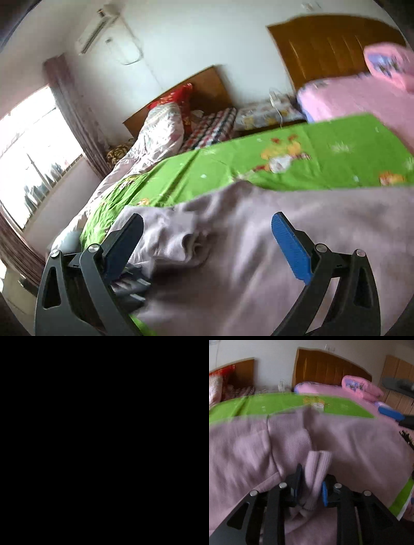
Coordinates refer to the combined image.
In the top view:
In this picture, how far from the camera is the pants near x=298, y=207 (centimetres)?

19cm

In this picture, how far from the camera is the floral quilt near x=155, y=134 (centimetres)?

136cm

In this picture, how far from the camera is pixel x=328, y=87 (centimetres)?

70cm

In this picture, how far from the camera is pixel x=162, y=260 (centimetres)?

19cm

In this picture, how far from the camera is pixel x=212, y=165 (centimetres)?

44cm

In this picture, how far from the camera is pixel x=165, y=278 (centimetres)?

18cm

